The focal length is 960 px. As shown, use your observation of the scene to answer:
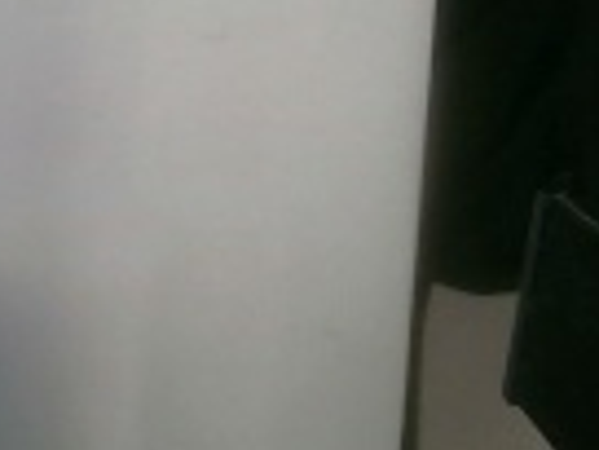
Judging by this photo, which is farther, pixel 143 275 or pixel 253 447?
pixel 253 447

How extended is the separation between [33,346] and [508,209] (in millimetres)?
217

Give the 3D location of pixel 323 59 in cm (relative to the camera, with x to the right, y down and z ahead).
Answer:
(0.6, -4.7, 28.2)

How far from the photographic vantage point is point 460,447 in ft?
3.686

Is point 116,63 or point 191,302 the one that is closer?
point 116,63

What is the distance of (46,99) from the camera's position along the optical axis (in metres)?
0.267

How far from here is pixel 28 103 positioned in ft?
0.875

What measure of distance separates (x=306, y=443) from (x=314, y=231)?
0.069 metres

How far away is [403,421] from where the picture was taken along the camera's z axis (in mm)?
318

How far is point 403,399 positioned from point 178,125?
0.112 meters

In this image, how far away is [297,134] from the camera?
28.5 cm

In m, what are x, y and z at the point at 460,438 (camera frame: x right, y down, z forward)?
(0.166, 0.233, 1.120)

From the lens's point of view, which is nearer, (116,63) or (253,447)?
(116,63)

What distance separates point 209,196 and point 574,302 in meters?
0.190

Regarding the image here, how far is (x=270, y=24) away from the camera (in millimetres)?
276

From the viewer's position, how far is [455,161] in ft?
1.352

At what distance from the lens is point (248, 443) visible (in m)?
0.308

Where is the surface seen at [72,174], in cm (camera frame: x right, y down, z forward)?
(-6.6, -1.5, 27.5)

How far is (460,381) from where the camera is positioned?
1.100 metres

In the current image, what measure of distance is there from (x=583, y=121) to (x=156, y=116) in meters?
0.194
